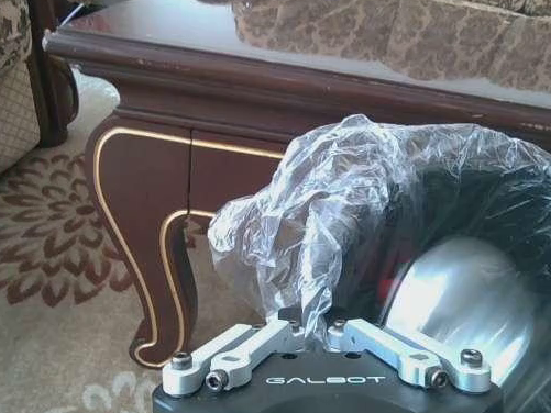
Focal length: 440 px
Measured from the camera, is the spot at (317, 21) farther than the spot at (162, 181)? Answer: Yep
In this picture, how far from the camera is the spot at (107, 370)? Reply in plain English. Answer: Somewhere near 67.2 centimetres.
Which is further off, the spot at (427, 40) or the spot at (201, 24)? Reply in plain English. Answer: The more distant is the spot at (427, 40).
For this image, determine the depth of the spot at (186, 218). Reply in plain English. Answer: Somewhere near 52.7 centimetres.
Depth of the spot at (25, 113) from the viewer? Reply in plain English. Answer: That's 105.4 centimetres.
